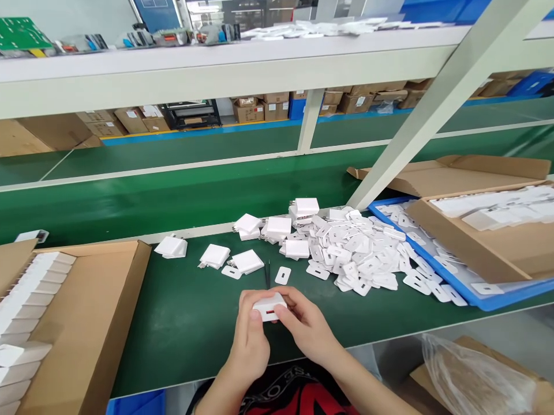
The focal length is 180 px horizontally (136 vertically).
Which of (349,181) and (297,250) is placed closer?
(297,250)

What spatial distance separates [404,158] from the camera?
0.39m

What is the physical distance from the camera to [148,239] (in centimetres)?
47.2

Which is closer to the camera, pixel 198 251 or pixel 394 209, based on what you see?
pixel 198 251

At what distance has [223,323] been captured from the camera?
34.9 centimetres

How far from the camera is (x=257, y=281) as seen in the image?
420mm

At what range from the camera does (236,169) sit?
774mm

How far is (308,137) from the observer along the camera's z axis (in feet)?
2.51

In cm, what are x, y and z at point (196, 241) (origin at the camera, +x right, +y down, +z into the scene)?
(-22.8, 12.8, 49.0)

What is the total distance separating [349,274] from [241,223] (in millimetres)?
280

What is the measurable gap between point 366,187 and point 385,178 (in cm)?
5.3

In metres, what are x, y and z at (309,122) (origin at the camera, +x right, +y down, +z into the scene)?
(0.116, -0.420, 0.704)

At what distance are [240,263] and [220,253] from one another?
0.188 feet

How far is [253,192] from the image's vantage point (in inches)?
27.87

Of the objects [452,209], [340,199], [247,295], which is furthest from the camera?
[340,199]

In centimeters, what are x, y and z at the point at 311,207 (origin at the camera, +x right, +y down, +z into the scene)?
(8.1, 0.0, 45.7)

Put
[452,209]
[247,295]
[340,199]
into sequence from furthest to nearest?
[340,199], [452,209], [247,295]

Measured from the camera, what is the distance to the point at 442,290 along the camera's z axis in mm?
432

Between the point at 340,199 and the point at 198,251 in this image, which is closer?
the point at 198,251

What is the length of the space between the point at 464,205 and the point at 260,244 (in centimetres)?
52.9

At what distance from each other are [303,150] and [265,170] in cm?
21.6

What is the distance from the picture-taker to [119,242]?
1.338ft

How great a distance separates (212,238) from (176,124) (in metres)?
3.29
